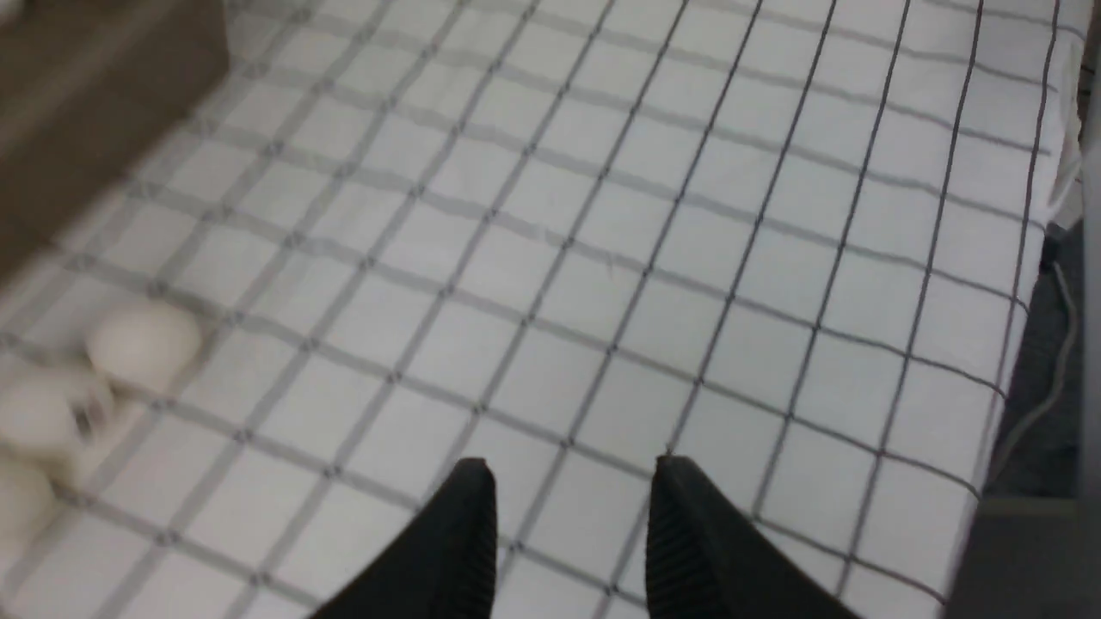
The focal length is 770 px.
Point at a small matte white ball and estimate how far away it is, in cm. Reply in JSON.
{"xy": [143, 342], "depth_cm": 37.3}
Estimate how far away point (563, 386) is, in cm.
37.4
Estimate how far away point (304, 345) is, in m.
0.40
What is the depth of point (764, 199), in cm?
43.5
